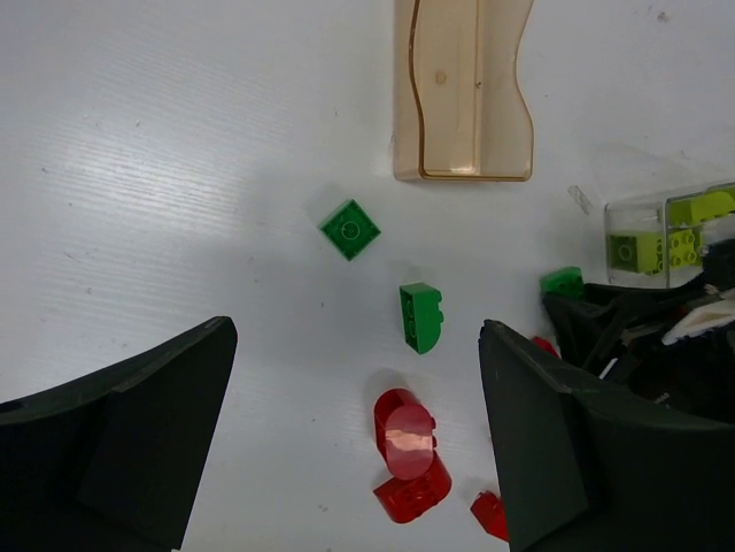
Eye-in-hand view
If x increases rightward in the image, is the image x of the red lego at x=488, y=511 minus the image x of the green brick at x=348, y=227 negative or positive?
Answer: Positive
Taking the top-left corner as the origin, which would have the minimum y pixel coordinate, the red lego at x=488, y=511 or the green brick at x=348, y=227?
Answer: The green brick
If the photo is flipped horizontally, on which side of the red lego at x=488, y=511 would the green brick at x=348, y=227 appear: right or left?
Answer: Right
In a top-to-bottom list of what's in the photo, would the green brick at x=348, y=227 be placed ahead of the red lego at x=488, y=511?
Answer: Yes
